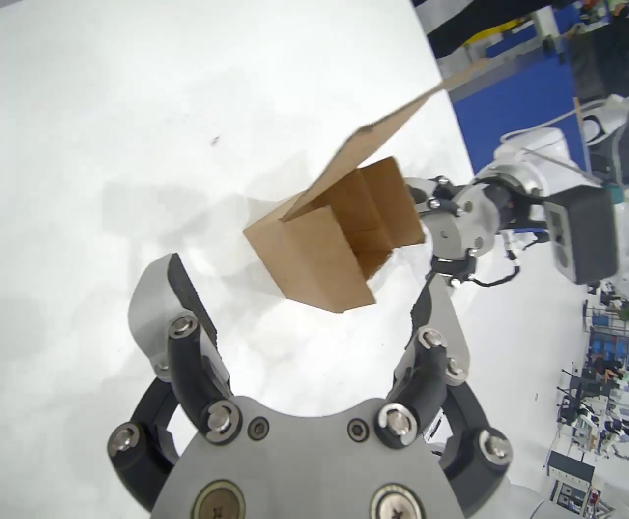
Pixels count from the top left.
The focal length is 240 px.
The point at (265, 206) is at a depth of 9 in.
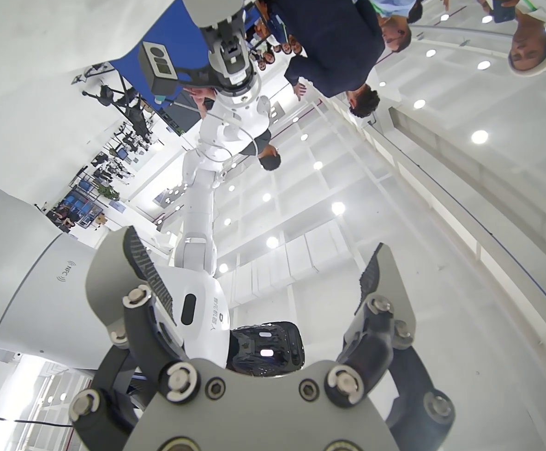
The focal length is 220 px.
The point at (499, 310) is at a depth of 149 in.
